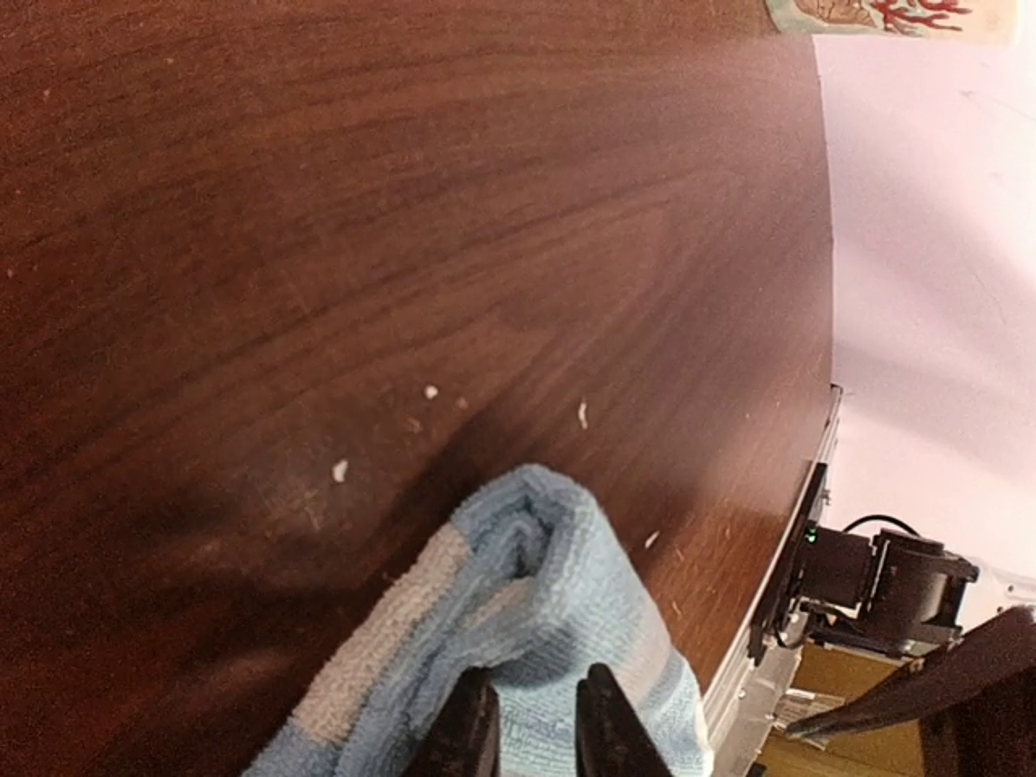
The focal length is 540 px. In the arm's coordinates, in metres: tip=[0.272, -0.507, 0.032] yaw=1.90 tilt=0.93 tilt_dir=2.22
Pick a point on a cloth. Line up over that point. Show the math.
Cloth: at (523, 590)
Where the gripper would land: (537, 686)
Offset right in the image ~ 0.000 m
Offset up in the image ~ 0.020 m
Image right, in the arm's axes = (cos(yaw), sin(yaw)) = (cos(1.90), sin(1.90)) = (-0.323, 0.946)
Image up, in the arm's axes = (-sin(yaw), cos(yaw)) = (-0.946, -0.323)
Move = offset right * image right + offset up * image up = 0.000 * (-0.323, 0.946) + 0.020 * (-0.946, -0.323) = (-0.019, -0.006) m
Target = tip + move = (0.272, -0.507) + (-0.019, -0.006) = (0.253, -0.513) m
Distance to move = sqrt((-0.019)**2 + (-0.006)**2) = 0.01992 m
Lined up before the move (within 0.02 m)? 0.01992 < 0.02, so yes
